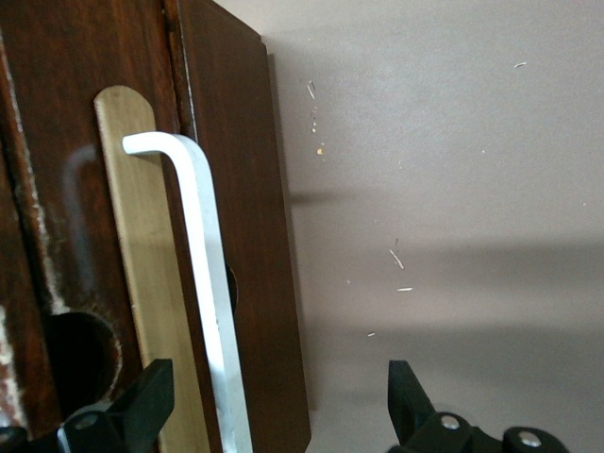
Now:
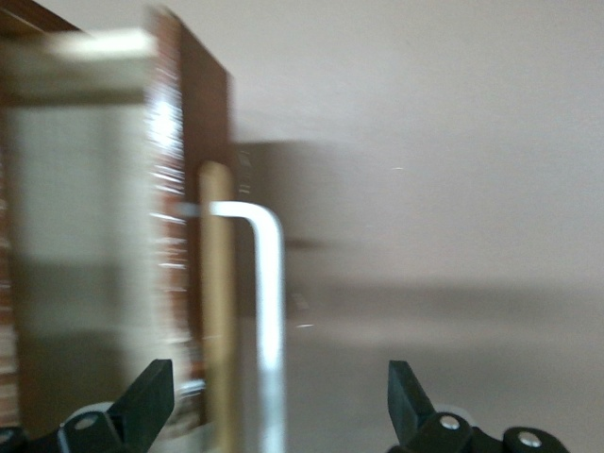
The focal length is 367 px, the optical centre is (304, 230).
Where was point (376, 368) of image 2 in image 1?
[503, 341]
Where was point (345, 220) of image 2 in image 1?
[446, 148]
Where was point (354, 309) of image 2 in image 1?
[467, 265]
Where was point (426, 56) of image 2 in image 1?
out of view
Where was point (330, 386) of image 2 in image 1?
[442, 364]
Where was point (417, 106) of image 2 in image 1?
out of view
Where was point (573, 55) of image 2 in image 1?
out of view
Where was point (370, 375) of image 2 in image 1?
[495, 349]
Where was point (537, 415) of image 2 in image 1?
out of view
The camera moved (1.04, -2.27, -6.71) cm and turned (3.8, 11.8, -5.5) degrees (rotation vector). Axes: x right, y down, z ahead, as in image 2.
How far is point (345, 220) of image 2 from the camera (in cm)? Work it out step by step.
Same point in image 1: (446, 148)
Lens distortion: small
With the camera's turn undone = (446, 148) rotated by (-3.8, -11.8, 5.5) degrees = (369, 187)
Shift in y = 187 - 220 = -33 px
Pixels from centre = 187 - 230 = -43 px
Depth = (focal length * move down - pixels from centre * move ahead) / shift = (367 * (-2.27) - (-43) * (-6.71)) / (-33) = (-833.09 - 288.53) / (-33) = -1121.62 / (-33) = 34.0 cm
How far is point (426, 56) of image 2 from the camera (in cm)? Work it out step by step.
Same point in image 1: out of view, so can't triangulate
Depth by eye ~ 31.0 cm
